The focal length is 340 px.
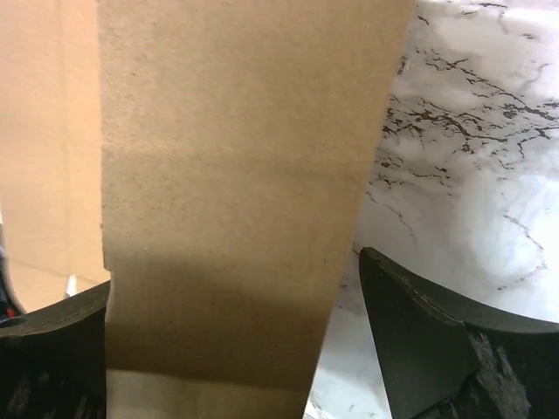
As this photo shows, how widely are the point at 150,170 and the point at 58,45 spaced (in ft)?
0.482

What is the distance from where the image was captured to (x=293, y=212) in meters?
0.067

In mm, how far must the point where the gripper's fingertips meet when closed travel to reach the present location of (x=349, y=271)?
40

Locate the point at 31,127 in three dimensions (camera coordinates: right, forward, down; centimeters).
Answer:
(-13.1, 17.8, -4.4)

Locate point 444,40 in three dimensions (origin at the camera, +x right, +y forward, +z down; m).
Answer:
(0.057, 0.119, -0.060)

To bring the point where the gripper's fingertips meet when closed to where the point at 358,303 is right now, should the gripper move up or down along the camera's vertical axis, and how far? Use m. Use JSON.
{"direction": "down", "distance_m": 0.023}

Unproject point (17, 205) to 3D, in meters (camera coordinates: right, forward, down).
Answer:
(-0.151, 0.193, -0.003)

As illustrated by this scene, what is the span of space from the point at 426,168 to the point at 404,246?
3.3 cm

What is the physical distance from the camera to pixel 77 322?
76 millimetres

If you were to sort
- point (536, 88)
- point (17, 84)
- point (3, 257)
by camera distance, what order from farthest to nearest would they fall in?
1. point (3, 257)
2. point (17, 84)
3. point (536, 88)

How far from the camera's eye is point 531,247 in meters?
0.117

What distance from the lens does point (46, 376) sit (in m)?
0.066

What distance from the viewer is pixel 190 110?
61 mm

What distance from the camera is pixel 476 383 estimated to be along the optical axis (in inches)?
2.39

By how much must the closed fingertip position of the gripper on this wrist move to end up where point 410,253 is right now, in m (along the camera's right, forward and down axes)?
(0.059, -0.008, -0.002)

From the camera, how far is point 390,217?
0.468 feet

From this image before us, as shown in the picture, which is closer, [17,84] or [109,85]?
[109,85]

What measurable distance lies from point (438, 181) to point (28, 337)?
130 mm

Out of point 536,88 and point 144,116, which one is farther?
point 536,88

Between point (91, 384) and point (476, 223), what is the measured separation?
5.15 inches

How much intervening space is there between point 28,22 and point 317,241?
7.30 inches

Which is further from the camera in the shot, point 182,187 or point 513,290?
point 513,290

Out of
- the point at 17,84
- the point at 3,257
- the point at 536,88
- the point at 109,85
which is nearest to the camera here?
the point at 109,85

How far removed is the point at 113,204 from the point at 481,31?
124mm

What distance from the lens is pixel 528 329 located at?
61 millimetres

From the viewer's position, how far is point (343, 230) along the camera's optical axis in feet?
0.227

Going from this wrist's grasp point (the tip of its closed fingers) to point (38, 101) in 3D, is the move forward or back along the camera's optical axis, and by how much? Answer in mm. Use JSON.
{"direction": "forward", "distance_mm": 24}
